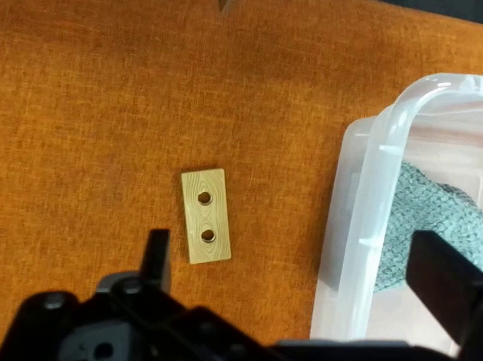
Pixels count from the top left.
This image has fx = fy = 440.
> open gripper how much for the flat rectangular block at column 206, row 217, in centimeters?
4.1 cm
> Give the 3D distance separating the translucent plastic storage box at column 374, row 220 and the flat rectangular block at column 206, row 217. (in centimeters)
16.5 cm
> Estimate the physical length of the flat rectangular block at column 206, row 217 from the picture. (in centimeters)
9.1 cm
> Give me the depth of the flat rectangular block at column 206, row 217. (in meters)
0.416 m
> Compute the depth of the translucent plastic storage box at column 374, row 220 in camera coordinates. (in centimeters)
29.9 cm
